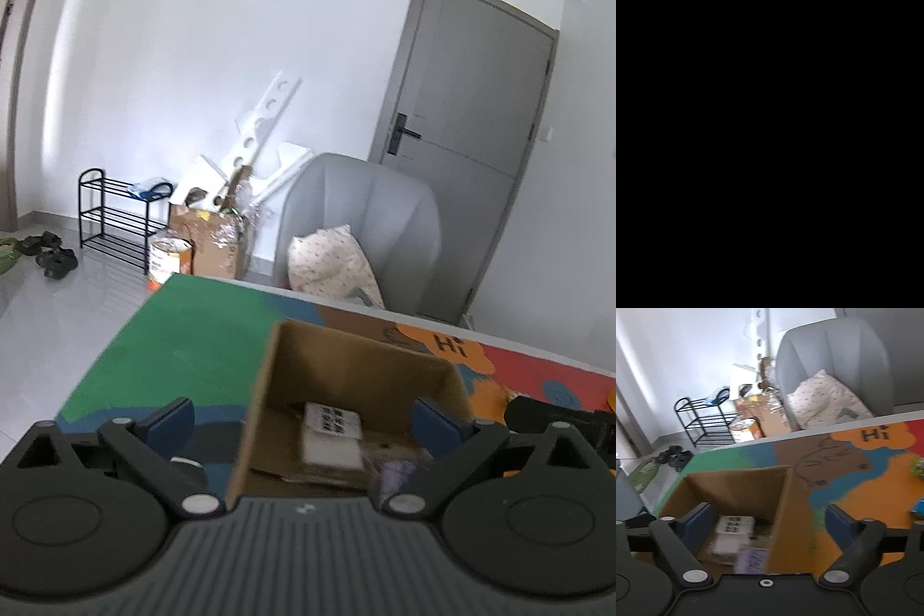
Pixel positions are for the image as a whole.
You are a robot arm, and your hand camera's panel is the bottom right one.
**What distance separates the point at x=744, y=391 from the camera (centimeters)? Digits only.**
190.7

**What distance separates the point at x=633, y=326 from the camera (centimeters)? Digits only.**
195.6

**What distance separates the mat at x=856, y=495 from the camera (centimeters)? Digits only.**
33.2

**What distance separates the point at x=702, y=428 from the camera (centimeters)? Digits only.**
248.9

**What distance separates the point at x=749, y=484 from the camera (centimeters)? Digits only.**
29.4

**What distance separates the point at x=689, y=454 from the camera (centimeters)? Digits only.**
223.8

